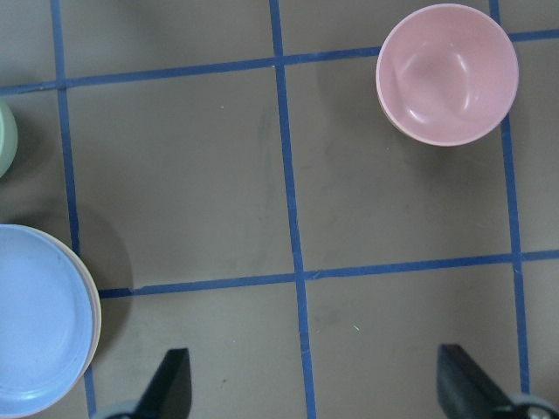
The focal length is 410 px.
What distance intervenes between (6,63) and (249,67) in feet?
0.888

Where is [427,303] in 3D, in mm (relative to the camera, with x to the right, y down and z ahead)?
(160, 101, 443)

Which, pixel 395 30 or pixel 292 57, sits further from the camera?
pixel 292 57

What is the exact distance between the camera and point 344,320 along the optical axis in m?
0.446

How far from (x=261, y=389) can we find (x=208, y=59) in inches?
14.56

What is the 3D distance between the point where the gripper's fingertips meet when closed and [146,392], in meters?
0.068

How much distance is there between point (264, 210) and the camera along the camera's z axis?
0.448m

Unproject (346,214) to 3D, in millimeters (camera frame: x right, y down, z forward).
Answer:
(72, 4, 445)

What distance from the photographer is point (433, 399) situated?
1.462 ft

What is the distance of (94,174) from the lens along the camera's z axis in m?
0.450

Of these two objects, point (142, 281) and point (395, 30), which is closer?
point (395, 30)

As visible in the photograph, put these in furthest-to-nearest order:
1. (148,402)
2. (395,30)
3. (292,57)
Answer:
(292,57) → (395,30) → (148,402)

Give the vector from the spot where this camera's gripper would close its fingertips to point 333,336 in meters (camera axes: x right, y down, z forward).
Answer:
(0.046, 0.081, 0.287)

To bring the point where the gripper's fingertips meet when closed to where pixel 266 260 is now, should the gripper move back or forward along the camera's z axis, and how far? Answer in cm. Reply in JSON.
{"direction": "forward", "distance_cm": 28.8}

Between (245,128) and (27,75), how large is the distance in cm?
25.0

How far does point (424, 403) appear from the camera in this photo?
446 millimetres

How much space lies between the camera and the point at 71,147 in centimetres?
45.0

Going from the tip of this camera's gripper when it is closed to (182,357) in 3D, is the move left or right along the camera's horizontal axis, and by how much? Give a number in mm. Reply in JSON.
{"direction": "left", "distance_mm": 45}

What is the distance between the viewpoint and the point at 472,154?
0.442 m

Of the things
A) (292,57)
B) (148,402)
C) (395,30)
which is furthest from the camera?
(292,57)

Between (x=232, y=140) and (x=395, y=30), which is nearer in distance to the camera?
(x=395, y=30)

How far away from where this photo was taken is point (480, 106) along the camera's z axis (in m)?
0.413

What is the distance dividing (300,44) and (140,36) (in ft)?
0.579

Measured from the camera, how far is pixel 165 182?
1.473 feet

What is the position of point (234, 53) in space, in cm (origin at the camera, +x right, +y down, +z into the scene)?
(-5.0, -17.2, 44.4)

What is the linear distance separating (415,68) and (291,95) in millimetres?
135

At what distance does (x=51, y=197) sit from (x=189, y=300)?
0.631 ft
